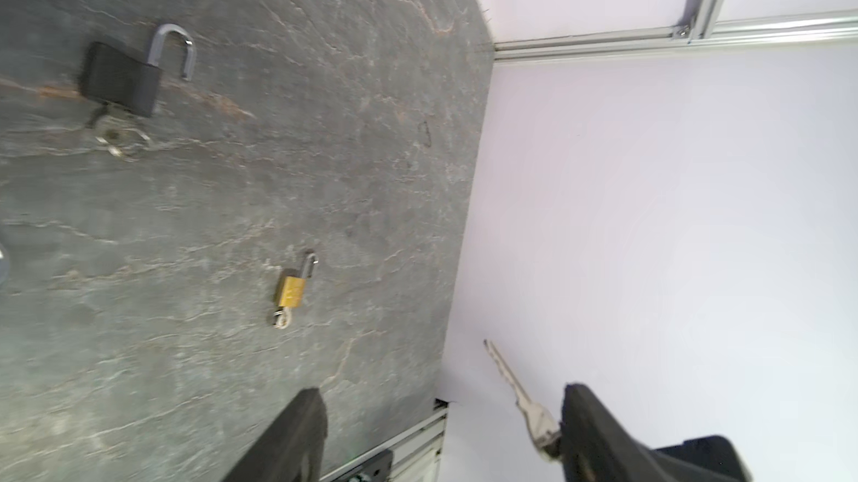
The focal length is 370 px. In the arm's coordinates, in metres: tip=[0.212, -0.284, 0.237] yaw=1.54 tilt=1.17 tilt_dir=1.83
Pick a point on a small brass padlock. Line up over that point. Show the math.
Small brass padlock: pixel (293, 284)
Going straight down, the gripper lands at: (16, 273)
Offset right in the image ~ 0.158 m
Offset up in the image ~ -0.065 m
Image right, in the arm's axes = (cos(yaw), sin(yaw)) = (cos(1.54), sin(1.54)) = (0.031, 1.000)
Image up, in the arm's axes = (-sin(yaw), cos(yaw)) = (-1.000, 0.031)
Move = offset right * image right + offset up * image up = 0.158 * (0.031, 1.000) + (-0.065) * (-1.000, 0.031) = (0.070, 0.156) m
Target = tip + move = (0.212, -0.284) + (0.070, 0.156) = (0.282, -0.128) m
Length of the move = sqrt(0.070**2 + 0.156**2) = 0.171 m
Lined up already (within 0.02 m)? 0.171 >= 0.02, so no
